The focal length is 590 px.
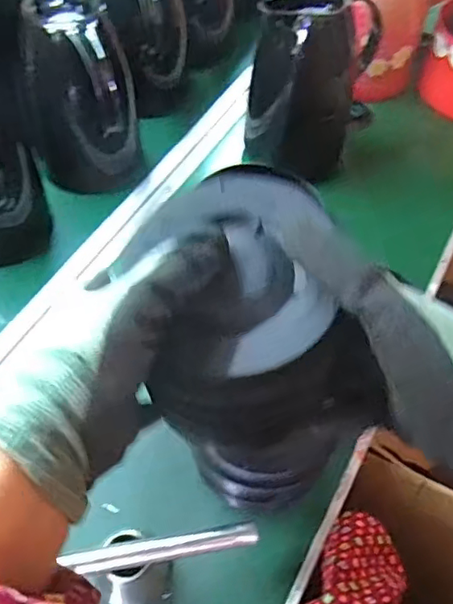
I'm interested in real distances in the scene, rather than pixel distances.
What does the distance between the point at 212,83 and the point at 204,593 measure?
69.9cm

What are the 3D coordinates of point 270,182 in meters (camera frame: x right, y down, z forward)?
(0.023, -0.062, 0.308)

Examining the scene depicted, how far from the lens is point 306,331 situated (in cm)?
27.0

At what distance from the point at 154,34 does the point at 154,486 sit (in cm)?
50.8

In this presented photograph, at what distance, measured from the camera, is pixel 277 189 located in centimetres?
30.2

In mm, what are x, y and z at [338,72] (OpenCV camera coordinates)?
(126, -257, 671)

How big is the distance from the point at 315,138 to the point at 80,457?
571 millimetres

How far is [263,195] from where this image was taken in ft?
1.00

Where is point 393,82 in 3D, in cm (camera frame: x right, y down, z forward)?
(25.8, -33.8, 91.8)

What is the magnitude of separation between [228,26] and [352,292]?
732 millimetres

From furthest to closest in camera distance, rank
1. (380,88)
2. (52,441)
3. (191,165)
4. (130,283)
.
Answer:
1. (380,88)
2. (191,165)
3. (130,283)
4. (52,441)

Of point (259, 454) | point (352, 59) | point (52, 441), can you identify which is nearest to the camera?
point (52, 441)

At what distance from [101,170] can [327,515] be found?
476mm

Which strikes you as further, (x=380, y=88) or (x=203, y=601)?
(x=380, y=88)

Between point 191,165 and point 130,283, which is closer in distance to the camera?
point 130,283

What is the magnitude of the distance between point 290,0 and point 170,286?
49.6cm

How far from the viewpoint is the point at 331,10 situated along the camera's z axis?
2.128 feet

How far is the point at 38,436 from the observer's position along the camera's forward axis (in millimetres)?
222

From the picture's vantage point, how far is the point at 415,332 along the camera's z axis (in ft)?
0.79

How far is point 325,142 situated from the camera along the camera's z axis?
720mm

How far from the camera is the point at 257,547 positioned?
0.51 m

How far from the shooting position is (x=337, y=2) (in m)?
0.64

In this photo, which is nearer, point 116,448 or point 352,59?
point 116,448
